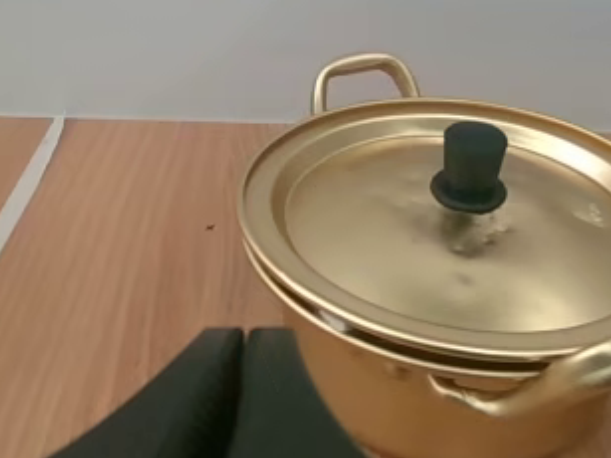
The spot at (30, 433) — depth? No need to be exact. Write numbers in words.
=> Twenty-nine centimetres.
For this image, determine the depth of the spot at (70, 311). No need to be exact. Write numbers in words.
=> Thirty-four centimetres.
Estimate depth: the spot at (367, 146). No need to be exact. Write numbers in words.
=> Thirty-three centimetres.
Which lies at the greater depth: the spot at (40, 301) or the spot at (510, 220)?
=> The spot at (40, 301).
